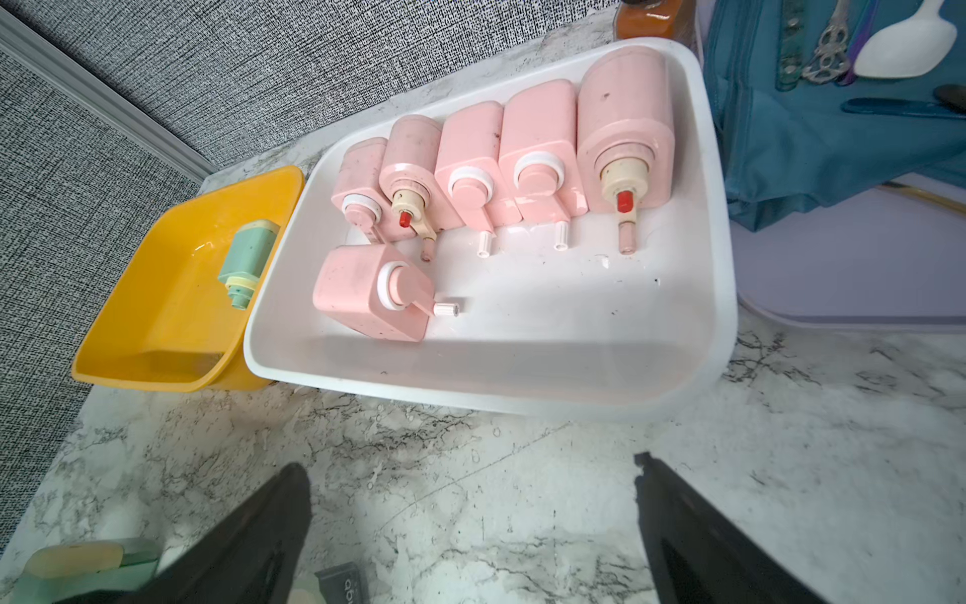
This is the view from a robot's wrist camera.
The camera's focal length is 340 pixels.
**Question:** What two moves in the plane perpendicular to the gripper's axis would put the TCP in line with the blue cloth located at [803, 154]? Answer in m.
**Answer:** Move the gripper 0.191 metres right and 0.068 metres up.

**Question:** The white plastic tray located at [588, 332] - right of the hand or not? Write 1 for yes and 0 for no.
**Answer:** 1

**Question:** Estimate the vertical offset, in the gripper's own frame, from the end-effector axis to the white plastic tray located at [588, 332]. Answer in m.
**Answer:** The gripper should go 0.043 metres down.

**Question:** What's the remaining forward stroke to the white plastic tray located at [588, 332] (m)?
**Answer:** About 0.142 metres along the axis.

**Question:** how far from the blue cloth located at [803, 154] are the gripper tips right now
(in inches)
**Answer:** 9.8 inches in a straight line.

